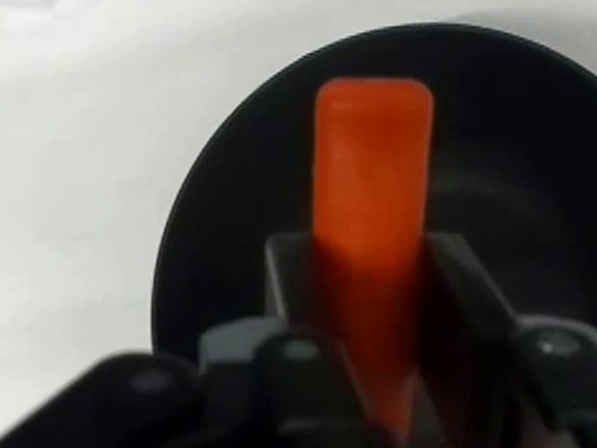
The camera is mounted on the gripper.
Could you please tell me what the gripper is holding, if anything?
The gripper is holding a long orange object with a rounded rectangular end.
Work out how far the orange handle seen at (x=373, y=157) is from the camera's viewpoint. In cm, please. Number only.
15.4
What is the distance between the camera and the surface at (x=585, y=254) in cm? Number only.
34.6
Estimate depth: the surface at (x=51, y=274). In cm, please. Number only.
45.3
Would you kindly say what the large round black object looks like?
A black plate, bowl or pan
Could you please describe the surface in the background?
A plain white surface
Give the depth of the bowl seen at (x=572, y=144) relative to the camera. In cm, please. Number only.
33.7
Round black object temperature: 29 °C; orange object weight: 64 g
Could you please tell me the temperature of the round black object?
The temperature of the round black object is 29 °C.
